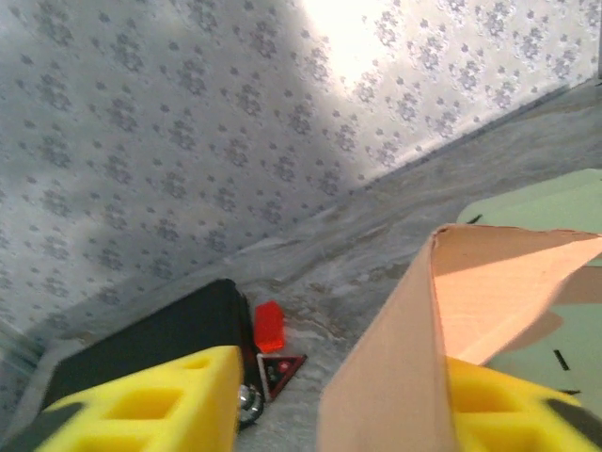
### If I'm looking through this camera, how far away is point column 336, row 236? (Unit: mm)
Approx. 603 mm.

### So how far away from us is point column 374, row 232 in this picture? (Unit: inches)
Approx. 22.5 in.

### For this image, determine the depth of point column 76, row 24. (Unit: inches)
Approx. 18.5 in.

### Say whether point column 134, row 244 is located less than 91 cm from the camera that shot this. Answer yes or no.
Yes.

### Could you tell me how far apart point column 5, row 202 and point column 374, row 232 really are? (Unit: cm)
Approx. 57.4 cm.

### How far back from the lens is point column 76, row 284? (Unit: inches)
Approx. 26.2 in.

